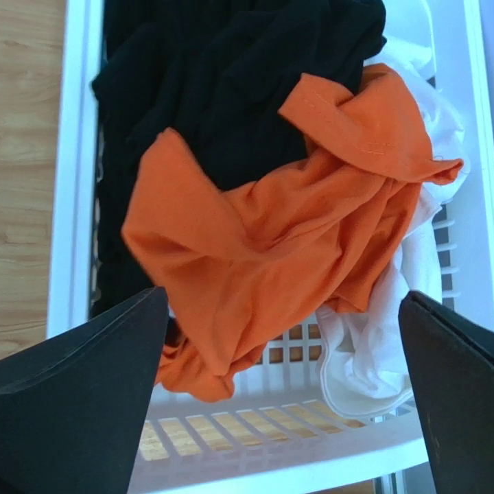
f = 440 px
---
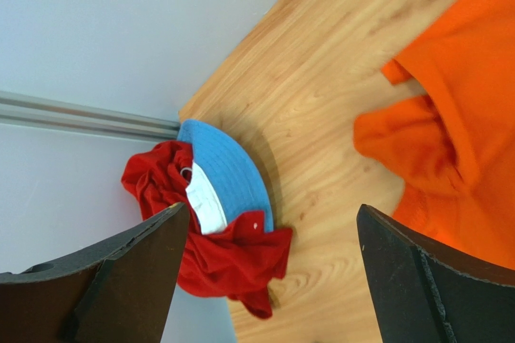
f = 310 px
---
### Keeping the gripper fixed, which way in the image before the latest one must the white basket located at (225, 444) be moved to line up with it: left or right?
right

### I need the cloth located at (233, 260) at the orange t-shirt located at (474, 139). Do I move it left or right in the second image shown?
right

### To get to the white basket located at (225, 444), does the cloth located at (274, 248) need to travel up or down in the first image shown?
down

